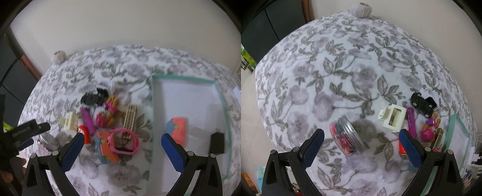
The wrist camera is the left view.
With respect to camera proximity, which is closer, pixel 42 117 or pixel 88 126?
pixel 88 126

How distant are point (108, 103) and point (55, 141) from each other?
19.5 cm

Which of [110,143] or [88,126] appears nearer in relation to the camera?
[110,143]

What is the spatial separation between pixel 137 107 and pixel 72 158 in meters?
0.181

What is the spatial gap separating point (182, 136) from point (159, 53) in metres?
0.326

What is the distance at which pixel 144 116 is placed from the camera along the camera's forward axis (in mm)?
210

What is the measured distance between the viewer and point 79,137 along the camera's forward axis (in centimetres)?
9.2

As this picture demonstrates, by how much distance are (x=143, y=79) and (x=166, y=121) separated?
0.140 meters

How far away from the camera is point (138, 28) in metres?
0.318

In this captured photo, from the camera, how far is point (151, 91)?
23.8 cm

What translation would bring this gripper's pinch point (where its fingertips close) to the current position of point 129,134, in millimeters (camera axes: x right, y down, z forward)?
(15, 21, 51)

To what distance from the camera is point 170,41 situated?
1.035 feet

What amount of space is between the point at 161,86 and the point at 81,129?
23.7cm

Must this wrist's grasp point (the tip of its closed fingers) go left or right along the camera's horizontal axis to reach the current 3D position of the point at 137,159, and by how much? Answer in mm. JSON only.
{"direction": "right", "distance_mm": 31}

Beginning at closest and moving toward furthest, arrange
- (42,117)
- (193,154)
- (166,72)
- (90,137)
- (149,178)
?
1. (193,154)
2. (149,178)
3. (90,137)
4. (166,72)
5. (42,117)

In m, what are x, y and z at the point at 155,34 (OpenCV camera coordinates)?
(0.154, -0.333, 0.313)

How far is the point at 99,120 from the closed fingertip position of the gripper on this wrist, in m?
0.077

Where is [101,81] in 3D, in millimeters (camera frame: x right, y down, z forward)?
(-70, -83, 296)

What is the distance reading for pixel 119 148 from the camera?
0.161 m

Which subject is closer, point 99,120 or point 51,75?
point 99,120

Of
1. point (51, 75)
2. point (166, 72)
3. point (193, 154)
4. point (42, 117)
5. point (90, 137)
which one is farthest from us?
point (51, 75)

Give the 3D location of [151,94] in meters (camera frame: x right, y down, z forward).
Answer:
(0.076, -0.030, 0.234)

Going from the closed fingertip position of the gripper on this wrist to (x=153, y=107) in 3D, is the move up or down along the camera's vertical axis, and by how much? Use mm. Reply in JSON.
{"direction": "up", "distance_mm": 34}

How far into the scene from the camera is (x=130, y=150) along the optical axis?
0.557 ft

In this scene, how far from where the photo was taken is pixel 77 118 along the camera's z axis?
0.763 ft

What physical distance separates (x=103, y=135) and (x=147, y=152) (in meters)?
0.097

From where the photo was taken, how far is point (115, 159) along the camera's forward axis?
0.158m
